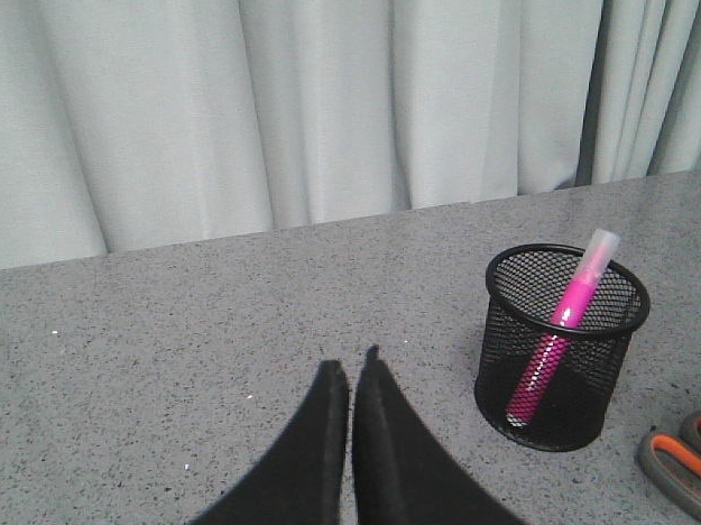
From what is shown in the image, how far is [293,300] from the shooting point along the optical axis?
1.537 feet

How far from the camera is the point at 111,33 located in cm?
45.0

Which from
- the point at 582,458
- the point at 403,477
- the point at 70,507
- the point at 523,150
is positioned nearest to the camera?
the point at 403,477

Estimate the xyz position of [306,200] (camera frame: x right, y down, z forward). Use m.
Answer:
(-0.046, -0.065, 0.575)

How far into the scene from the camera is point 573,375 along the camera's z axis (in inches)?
11.95

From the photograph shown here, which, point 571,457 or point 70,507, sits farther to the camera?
point 571,457

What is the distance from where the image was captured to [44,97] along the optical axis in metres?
0.447

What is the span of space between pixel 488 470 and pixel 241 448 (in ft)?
0.484

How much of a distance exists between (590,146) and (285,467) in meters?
0.688

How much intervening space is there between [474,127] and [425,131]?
0.051m

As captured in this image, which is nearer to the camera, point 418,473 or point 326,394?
point 418,473

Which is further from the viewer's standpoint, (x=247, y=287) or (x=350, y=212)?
(x=350, y=212)

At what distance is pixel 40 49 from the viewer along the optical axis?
17.17 inches

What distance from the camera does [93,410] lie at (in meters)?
0.370

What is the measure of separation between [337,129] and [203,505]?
0.345m

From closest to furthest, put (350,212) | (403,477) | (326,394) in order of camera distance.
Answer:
(403,477)
(326,394)
(350,212)

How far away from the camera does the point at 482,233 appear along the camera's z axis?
55.5 centimetres

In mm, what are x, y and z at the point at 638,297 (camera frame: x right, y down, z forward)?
(159, 19, 307)

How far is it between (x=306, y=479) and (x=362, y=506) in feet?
0.088

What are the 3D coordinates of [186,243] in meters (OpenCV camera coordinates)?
(-0.160, -0.018, 0.543)

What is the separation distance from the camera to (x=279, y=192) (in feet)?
1.871

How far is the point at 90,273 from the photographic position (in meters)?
0.502

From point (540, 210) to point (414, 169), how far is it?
142mm
